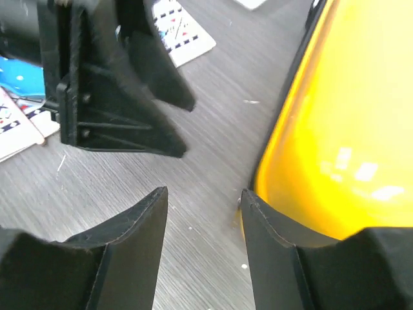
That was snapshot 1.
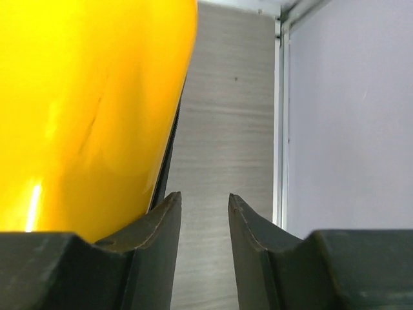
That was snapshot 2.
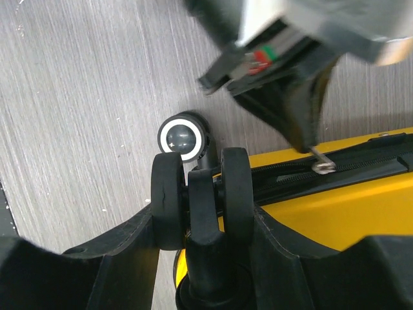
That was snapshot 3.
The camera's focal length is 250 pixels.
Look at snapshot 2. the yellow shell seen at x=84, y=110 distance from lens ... 7.8 cm
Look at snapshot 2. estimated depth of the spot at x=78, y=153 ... 7.7 cm
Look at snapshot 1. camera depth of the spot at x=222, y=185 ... 34.0 cm
